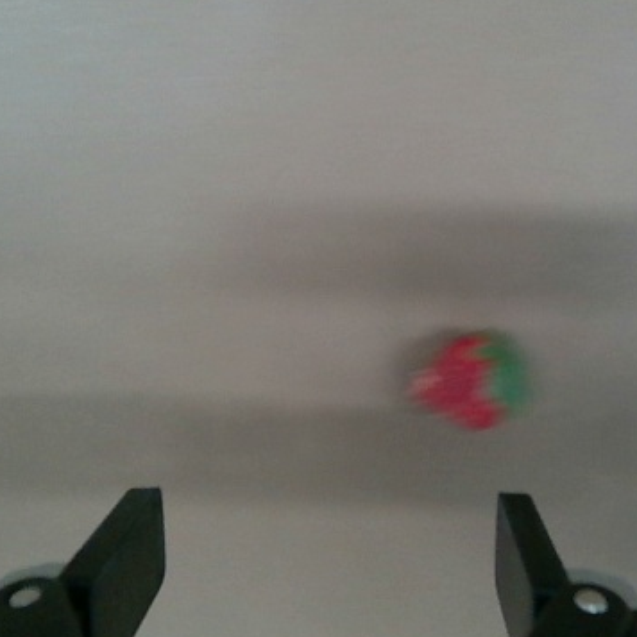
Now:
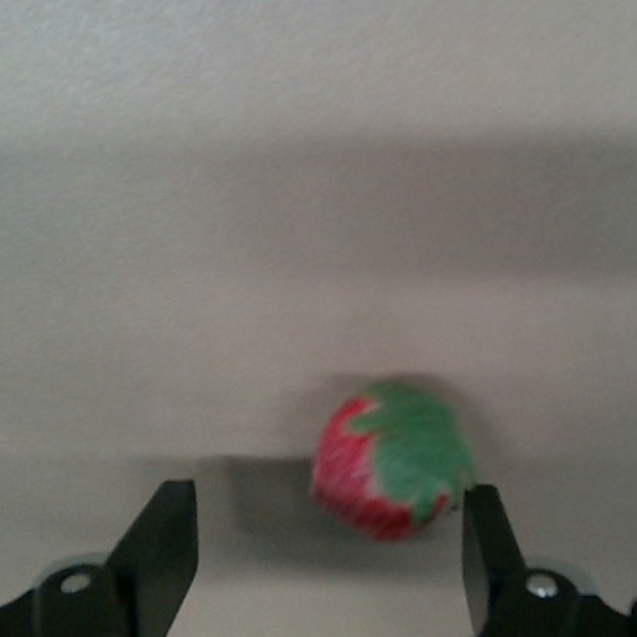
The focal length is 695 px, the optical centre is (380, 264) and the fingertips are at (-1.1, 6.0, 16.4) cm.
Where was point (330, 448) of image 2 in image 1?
[447, 365]
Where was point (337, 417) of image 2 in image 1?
[453, 347]
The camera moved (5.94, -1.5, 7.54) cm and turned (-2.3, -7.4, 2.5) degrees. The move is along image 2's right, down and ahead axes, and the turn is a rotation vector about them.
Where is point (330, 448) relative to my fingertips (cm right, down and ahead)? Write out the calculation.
In image 1: (447, 365)
Lens distortion: small
Without the rotation = (447, 365) rotated by (2.3, 7.4, -2.5) degrees = (543, 333)
Disparity in x = 543 - 330 = 213 px
Pixels from centre = 543 - 380 = 163 px
Depth = (focal length · move right - pixels from centre · move ahead) / disparity = (695 · 5.94 - 163 · 7.54) / 213 = (4128.3 - 1229.02) / 213 = 2899.28 / 213 = 13.6 cm
Right of the camera = (x - centre x) · depth / focal length = (330 - 380) · 13.6 / 695 = -1.0 cm
Down from the camera = (y - centre y) · depth / focal length = (448 - 264) · 13.6 / 695 = 3.6 cm
From the fingertips = (right, down, depth) - fingertips = (-1.0, 3.6, 13.6) - (-1.1, 6.0, 16.4) = (0.1, -2.4, -2.8) cm
Between the fingers? no
